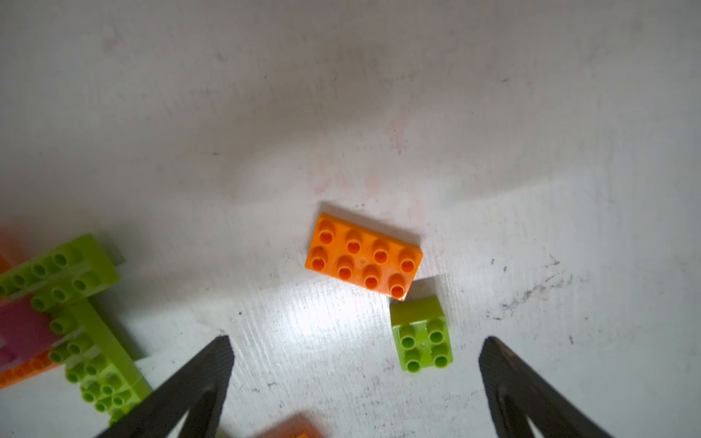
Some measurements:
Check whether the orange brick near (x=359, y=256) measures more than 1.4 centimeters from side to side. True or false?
true
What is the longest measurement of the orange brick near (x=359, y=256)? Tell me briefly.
I'd say 6.5 centimeters.
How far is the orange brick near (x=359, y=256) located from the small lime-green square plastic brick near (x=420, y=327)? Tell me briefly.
They're about 5.4 centimeters apart.
